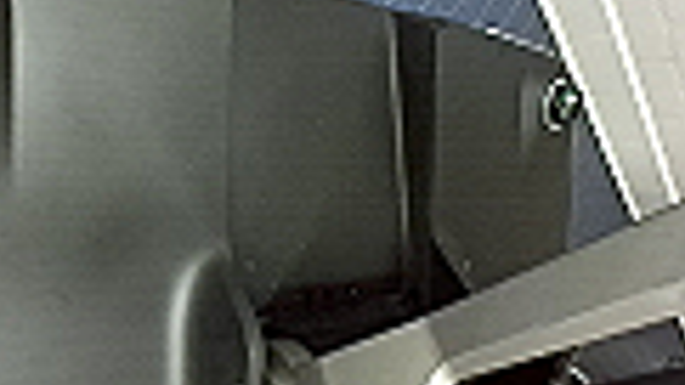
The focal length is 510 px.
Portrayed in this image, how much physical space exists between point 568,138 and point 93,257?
1.631ft

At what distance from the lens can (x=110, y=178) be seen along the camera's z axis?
0.937 ft

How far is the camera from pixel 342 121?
43.2 cm

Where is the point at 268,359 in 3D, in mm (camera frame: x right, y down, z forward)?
(-46, 104, 309)

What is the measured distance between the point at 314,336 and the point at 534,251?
31.0 cm

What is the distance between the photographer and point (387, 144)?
46.3 centimetres

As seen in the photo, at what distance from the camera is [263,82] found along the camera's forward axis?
1.271ft

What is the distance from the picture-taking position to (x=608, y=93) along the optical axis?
3.742 feet

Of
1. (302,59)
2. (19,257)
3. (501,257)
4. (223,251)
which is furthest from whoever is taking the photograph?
(501,257)

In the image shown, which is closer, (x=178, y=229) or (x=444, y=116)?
(x=178, y=229)

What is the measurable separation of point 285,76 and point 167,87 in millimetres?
117

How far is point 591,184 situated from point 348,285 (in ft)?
3.206

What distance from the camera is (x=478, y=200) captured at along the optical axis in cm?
49.5

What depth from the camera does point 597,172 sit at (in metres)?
1.233

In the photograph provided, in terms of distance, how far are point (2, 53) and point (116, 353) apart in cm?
17.5

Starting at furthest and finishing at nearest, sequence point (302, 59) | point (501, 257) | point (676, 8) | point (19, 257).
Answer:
point (676, 8), point (501, 257), point (302, 59), point (19, 257)

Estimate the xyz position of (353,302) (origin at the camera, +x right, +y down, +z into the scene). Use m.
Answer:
(0.009, 0.095, 0.435)

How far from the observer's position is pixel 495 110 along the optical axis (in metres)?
0.501

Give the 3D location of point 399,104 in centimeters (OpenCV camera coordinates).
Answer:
(5.1, -8.0, 47.3)

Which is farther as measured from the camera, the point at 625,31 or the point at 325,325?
the point at 625,31

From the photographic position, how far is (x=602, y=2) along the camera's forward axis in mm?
975

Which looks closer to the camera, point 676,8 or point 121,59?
point 121,59

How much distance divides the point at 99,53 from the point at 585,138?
3.647ft
